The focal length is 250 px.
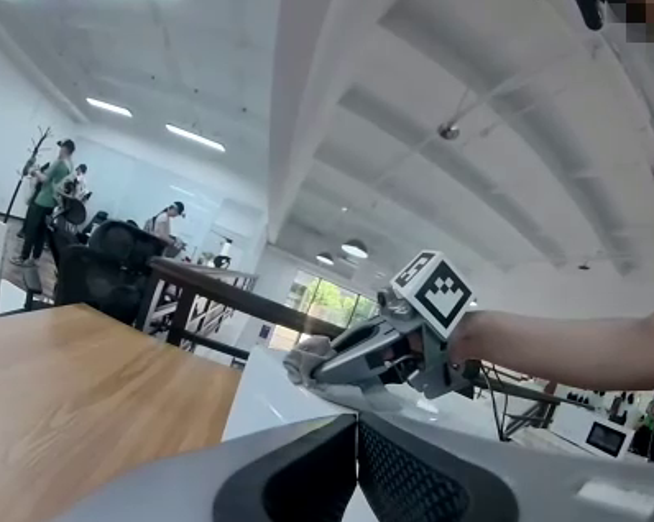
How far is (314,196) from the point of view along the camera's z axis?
5807 mm

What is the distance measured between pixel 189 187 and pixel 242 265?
6.637 ft

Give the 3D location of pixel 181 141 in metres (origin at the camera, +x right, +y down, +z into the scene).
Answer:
(-3.167, -2.613, 4.936)

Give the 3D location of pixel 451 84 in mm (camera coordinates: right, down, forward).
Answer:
(1300, -2004, 2293)

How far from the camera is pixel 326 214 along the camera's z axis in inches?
243.83

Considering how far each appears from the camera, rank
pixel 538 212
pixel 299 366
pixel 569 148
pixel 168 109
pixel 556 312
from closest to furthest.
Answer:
pixel 299 366 < pixel 569 148 < pixel 538 212 < pixel 556 312 < pixel 168 109

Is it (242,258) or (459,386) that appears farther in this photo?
(242,258)

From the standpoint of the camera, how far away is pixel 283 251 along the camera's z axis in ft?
20.545

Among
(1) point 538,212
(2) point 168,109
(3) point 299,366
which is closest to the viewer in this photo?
(3) point 299,366

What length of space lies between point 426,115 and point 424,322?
352.2 centimetres

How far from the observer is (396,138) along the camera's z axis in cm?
330.0

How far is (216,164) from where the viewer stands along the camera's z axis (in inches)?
206.04

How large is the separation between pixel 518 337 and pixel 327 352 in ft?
0.732

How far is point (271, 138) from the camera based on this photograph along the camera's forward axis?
2.059 metres

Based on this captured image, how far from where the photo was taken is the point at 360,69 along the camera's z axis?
2675 millimetres

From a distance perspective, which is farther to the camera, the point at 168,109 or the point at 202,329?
the point at 168,109

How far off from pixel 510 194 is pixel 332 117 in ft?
10.062

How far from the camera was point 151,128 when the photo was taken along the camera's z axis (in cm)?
468.3

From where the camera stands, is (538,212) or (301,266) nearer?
(538,212)

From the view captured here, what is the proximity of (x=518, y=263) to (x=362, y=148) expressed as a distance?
4357mm

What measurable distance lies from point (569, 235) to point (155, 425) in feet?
18.240

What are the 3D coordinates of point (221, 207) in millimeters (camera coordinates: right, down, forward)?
(-2289, -1172, 5275)

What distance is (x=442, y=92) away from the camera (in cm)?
244.8
